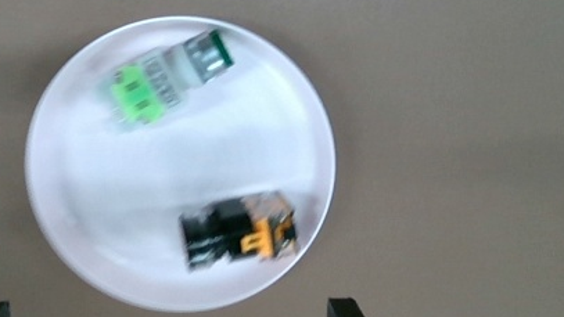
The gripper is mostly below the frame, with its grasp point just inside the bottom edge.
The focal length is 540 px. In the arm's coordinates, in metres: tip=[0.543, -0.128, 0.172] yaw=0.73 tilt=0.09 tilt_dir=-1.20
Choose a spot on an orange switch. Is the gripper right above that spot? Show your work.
Orange switch: at (239, 231)
Going straight down, the gripper lands at: (192, 152)
Error right in the picture ≈ 0.028 m
Error up in the picture ≈ -0.038 m
Picture right, in the arm's axes = (cos(yaw), sin(yaw)) = (cos(0.73), sin(0.73)) = (0.745, 0.667)
Picture up, in the arm's axes = (-sin(yaw), cos(yaw)) = (-0.667, 0.745)
Move = error right × picture right + error up × picture up = 0.028 × (0.745, 0.667) + (-0.038) × (-0.667, 0.745) = (0.046, -0.010) m
Goal = tip + move = (0.543, -0.128) + (0.046, -0.010) = (0.589, -0.138) m
Distance to move = √(0.046² + (-0.010)²) = 0.047 m
Lined up (within 0.02 m)? 0.047 ≥ 0.02, so no
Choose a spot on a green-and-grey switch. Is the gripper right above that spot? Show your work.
Green-and-grey switch: at (161, 76)
Going straight down, the gripper lands at: (192, 152)
Error right in the picture ≈ -0.015 m
Error up in the picture ≈ 0.052 m
Picture right, in the arm's axes = (cos(yaw), sin(yaw)) = (cos(0.73), sin(0.73)) = (0.745, 0.667)
Picture up, in the arm's axes = (-sin(yaw), cos(yaw)) = (-0.667, 0.745)
Move = error right × picture right + error up × picture up = -0.015 × (0.745, 0.667) + 0.052 × (-0.667, 0.745) = (-0.046, 0.029) m
Goal = tip + move = (0.543, -0.128) + (-0.046, 0.029) = (0.497, -0.099) m
Distance to move = √((-0.046)² + 0.029²) = 0.054 m
Lined up (within 0.02 m)? 0.054 ≥ 0.02, so no
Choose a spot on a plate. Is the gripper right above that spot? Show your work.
Plate: at (92, 197)
Going straight down, the gripper lands at: (192, 152)
Error right in the picture ≈ -0.065 m
Error up in the picture ≈ -0.029 m
Picture right, in the arm's axes = (cos(yaw), sin(yaw)) = (cos(0.73), sin(0.73)) = (0.745, 0.667)
Picture up, in the arm's axes = (-sin(yaw), cos(yaw)) = (-0.667, 0.745)
Move = error right × picture right + error up × picture up = -0.065 × (0.745, 0.667) + (-0.029) × (-0.667, 0.745) = (-0.029, -0.065) m
Goal = tip + move = (0.543, -0.128) + (-0.029, -0.065) = (0.514, -0.193) m
Distance to move = √((-0.029)² + (-0.065)²) = 0.071 m
Lined up (within 0.02 m)? 0.071 ≥ 0.02, so no
